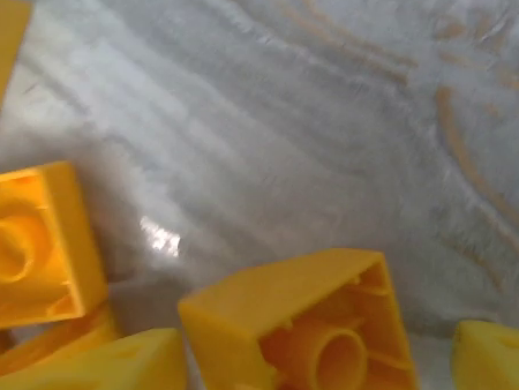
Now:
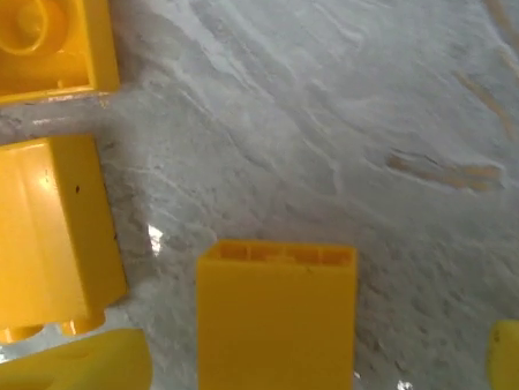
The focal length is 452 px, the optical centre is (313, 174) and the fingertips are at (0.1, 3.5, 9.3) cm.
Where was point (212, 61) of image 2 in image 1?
[198, 244]
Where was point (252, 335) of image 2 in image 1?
out of view
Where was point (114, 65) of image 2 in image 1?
[99, 269]
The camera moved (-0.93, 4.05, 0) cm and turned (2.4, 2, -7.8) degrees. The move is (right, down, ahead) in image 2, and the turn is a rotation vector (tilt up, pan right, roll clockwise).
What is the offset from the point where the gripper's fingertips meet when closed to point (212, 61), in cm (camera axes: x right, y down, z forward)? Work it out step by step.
In image 1: (198, 244)
Lens distortion: small
With the camera's turn undone = (198, 244) rotated by (-2.4, -2, 7.8) degrees = (170, 247)
Disparity in y = 247 - 61 = 186 px
Pixels from centre = 247 - 174 = 73 px
Depth = (focal length * move down - pixels from centre * move ahead) / disparity = (452 * 4.05 - 73 * 0) / 186 = (1830.6 - 0) / 186 = 1830.6 / 186 = 9.8 cm
Right of the camera = (x - centre x) * depth / focal length = (212 - 313) * 9.8 / 452 = -2.2 cm
Down from the camera = (y - centre y) * depth / focal length = (61 - 174) * 9.8 / 452 = -2.5 cm
Offset = (right, down, depth) - fingertips = (-2.2, -2.5, 9.8) - (0.1, 3.5, 9.3) = (-2.3, -6.0, 0.5) cm
Between the fingers? no
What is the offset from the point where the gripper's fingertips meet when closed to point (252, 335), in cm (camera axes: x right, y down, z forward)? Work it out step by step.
In image 1: out of view, so can't triangulate
Estimated depth ≈ 8.9 cm
Right of the camera = (x - centre x) * depth / focal length = (252 - 313) * 8.9 / 452 = -1.2 cm
Down from the camera = (y - centre y) * depth / focal length = (335 - 174) * 8.9 / 452 = 3.2 cm
Offset = (right, down, depth) - fingertips = (-1.2, 3.2, 8.9) - (0.1, 3.5, 9.3) = (-1.3, -0.3, -0.4) cm
Between the fingers? yes
